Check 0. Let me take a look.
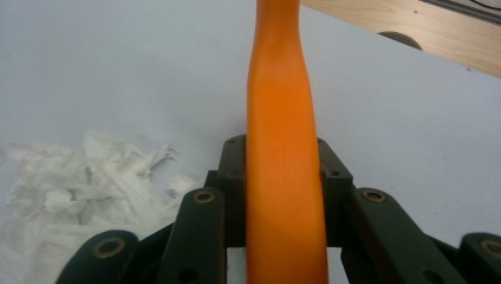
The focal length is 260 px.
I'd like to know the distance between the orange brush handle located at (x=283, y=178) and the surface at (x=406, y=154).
approx. 12.5 centimeters
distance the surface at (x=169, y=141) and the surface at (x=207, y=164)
approx. 3.0 centimeters
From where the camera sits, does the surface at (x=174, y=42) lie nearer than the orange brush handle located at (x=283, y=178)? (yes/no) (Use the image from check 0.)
no
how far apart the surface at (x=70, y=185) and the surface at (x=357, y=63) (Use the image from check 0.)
approx. 20.3 centimeters
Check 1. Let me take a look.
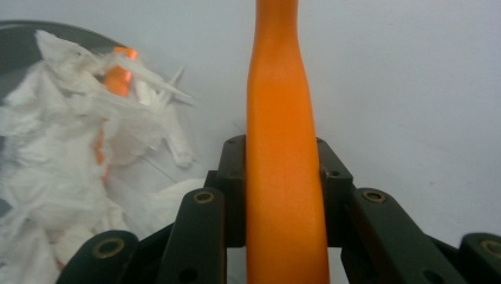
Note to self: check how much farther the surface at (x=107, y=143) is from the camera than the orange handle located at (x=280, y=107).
approx. 7.6 centimeters
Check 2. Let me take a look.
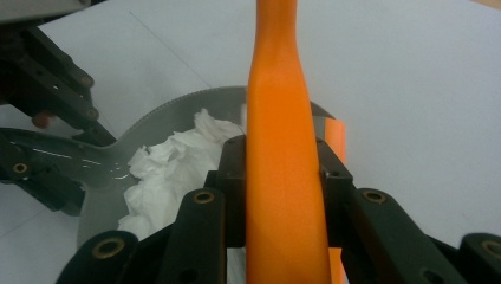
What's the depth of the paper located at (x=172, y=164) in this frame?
approx. 16.3 centimeters
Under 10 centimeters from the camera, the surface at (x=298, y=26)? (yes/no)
no
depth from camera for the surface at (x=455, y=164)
approx. 18.4 centimeters
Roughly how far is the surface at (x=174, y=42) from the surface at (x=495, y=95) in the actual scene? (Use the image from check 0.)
approx. 24.5 centimeters
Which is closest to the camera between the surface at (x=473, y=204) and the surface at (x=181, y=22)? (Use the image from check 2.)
the surface at (x=473, y=204)
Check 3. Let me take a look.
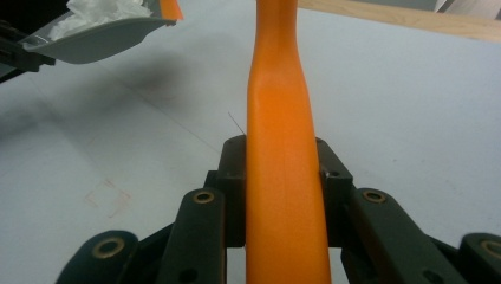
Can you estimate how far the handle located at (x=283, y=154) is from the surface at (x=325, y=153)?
approx. 1.8 centimeters
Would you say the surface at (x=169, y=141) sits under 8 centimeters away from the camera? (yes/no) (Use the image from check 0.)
no
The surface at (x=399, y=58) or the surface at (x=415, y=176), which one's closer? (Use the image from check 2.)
the surface at (x=415, y=176)
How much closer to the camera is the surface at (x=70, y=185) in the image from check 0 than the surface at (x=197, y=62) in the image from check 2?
13.5 centimeters
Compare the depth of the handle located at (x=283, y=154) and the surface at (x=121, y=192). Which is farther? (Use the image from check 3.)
the surface at (x=121, y=192)
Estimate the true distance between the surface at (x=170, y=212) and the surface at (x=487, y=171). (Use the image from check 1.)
approx. 18.4 centimeters
